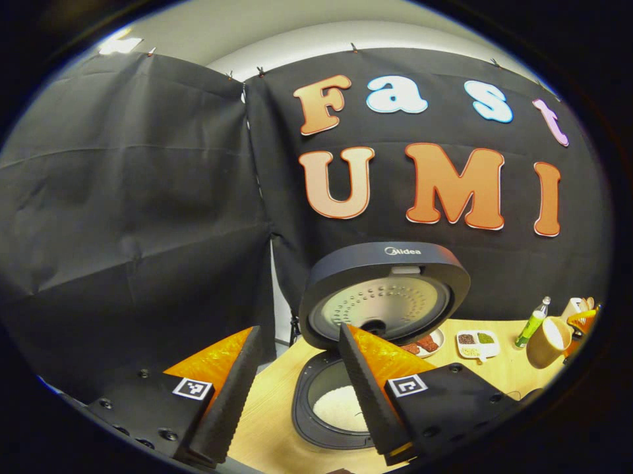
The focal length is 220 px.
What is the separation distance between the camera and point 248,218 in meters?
0.925

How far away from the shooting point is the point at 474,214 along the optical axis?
54.7cm

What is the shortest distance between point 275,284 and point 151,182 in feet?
2.821

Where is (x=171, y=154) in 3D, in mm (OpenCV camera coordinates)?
(-488, -328, 543)

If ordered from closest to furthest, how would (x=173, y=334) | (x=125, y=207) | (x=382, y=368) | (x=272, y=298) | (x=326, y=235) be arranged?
(x=382, y=368), (x=125, y=207), (x=173, y=334), (x=326, y=235), (x=272, y=298)

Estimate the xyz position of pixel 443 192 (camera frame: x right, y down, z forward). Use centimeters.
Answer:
(41.3, -16.2, 58.1)

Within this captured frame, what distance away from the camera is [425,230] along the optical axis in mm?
650

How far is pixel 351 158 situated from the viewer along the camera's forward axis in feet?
2.421

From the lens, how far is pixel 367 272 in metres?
0.194

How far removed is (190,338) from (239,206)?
658 mm

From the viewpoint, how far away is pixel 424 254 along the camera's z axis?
0.188 metres

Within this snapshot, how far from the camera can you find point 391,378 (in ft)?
0.236

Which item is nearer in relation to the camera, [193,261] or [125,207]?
[125,207]

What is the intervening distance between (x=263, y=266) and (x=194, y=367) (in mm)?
978

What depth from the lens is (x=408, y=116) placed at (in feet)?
1.922

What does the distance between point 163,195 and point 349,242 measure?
27.85 inches

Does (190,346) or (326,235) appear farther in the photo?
(326,235)

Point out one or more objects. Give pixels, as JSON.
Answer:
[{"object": "spoon", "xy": [590, 304]}, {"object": "rice cooker", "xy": [333, 426]}]
